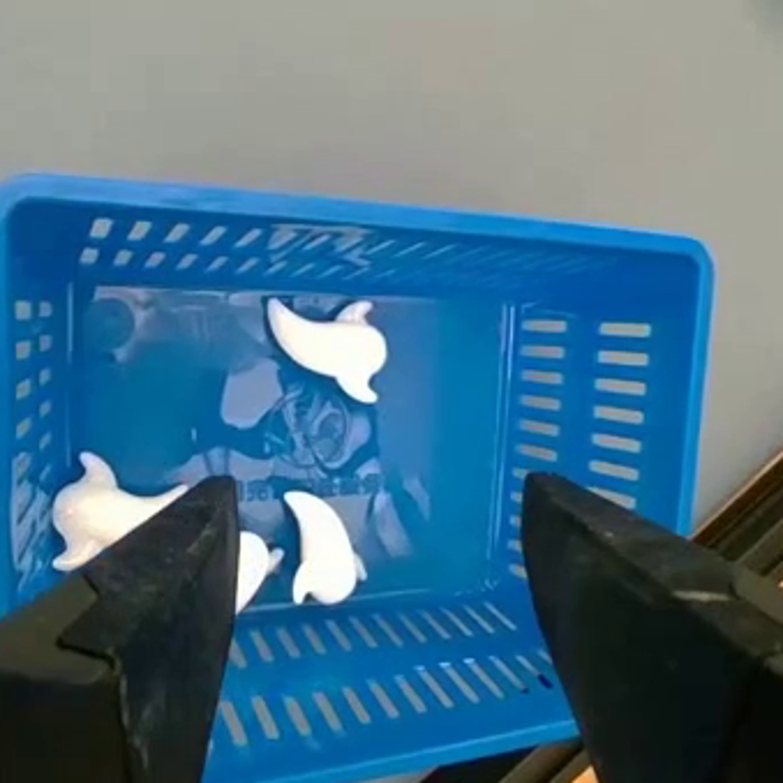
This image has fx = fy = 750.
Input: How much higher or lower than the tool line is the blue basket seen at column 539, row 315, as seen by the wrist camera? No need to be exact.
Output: up 2 millimeters
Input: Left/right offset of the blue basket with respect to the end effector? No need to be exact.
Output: right 54 millimeters
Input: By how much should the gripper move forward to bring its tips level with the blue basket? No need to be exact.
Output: approximately 109 millimeters
